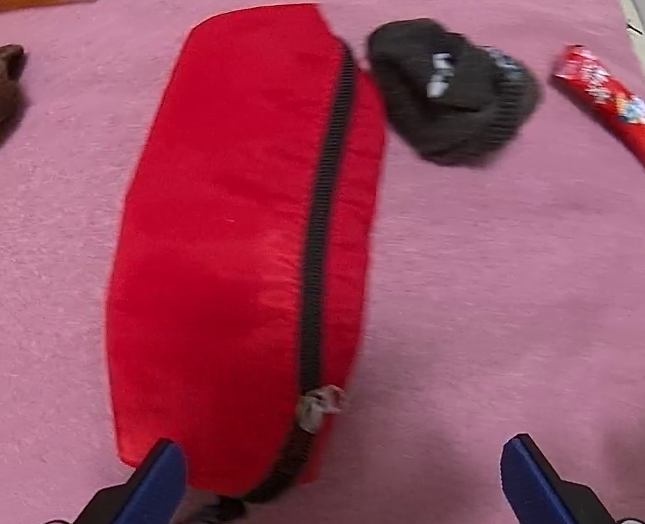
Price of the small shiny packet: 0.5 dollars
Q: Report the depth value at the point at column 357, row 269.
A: The point at column 357, row 269 sits about 173 mm away.
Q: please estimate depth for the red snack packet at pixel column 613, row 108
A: That's 209 mm.
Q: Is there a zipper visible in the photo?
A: Yes, a zipper is visible.
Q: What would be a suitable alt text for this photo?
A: A zipped pouch, a dark bundled fabric item and a shiny packet lie on a cloth between two gripper fingertips.
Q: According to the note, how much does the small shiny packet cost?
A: The small shiny packet costs 0.5 dollars.
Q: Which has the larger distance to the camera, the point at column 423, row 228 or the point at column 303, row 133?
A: The point at column 423, row 228 is further away.
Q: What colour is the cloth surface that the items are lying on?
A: Pinkish purple
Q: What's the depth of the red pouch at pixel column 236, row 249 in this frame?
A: Depth: 145 mm.
